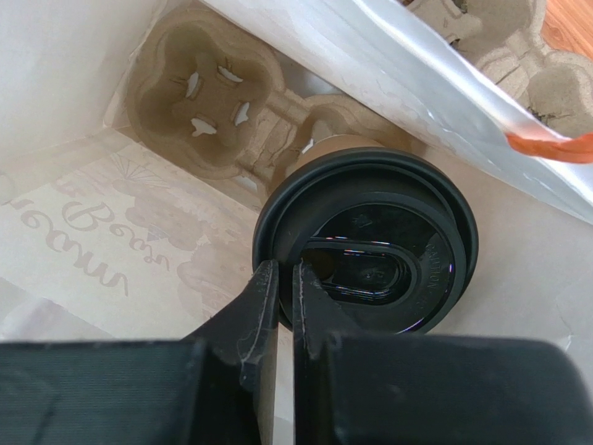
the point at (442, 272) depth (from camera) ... 5.9 inches
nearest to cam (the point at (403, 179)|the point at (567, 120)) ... the point at (403, 179)
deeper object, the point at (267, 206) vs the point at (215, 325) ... the point at (267, 206)
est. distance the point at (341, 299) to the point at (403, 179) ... 2.0 inches
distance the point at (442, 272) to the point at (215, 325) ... 3.8 inches
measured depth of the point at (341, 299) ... 6.1 inches
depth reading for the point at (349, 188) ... 5.5 inches
